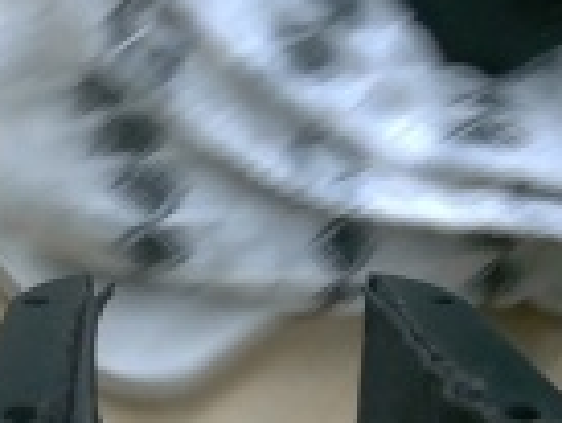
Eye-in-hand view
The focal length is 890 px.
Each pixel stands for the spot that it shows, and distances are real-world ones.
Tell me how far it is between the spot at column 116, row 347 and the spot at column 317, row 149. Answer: 0.047 m
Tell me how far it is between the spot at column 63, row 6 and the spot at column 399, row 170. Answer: 0.060 m
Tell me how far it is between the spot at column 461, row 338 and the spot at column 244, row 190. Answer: 0.070 m
